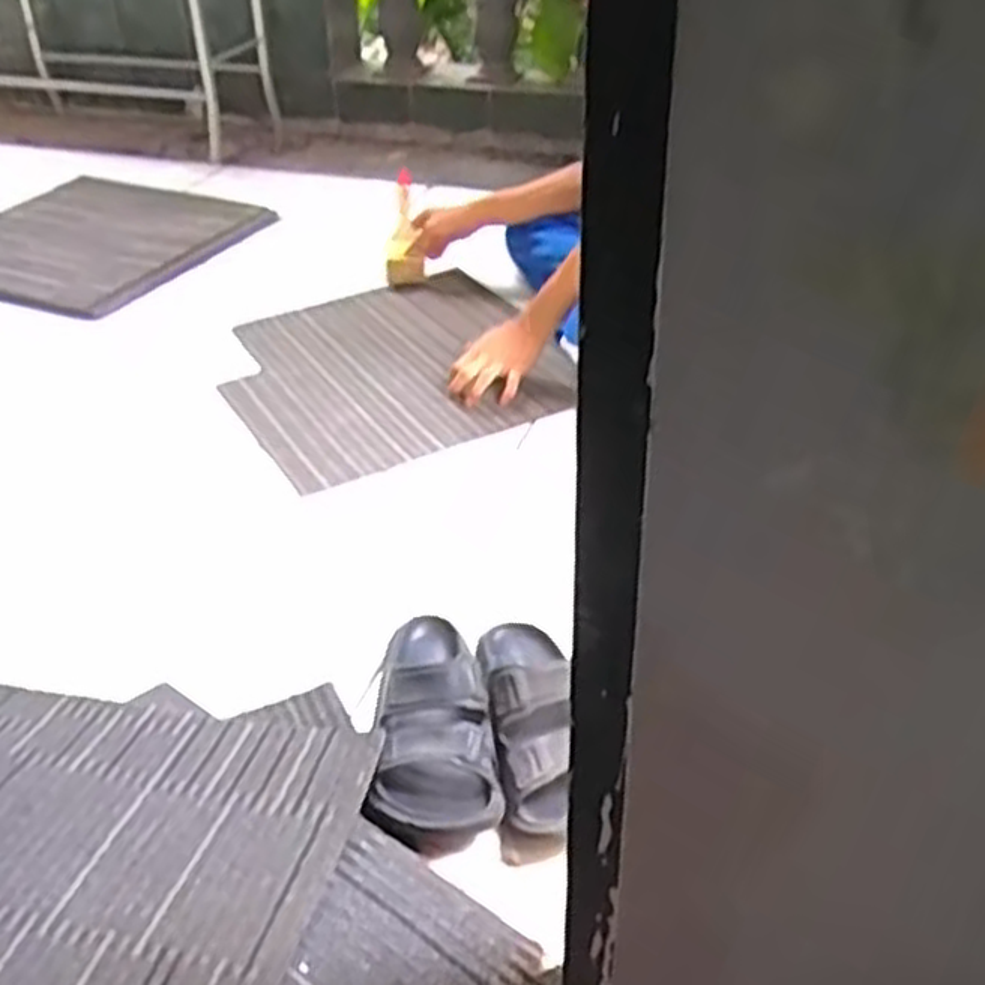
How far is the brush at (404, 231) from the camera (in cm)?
174.2
